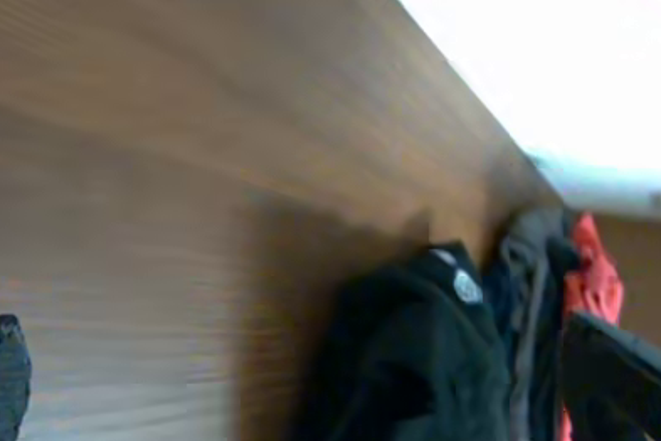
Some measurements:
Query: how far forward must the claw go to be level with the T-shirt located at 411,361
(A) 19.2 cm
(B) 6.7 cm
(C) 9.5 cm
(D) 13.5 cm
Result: D
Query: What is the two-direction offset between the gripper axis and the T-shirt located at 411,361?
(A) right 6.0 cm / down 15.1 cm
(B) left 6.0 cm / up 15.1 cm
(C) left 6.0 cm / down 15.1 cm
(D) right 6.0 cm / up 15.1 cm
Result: A
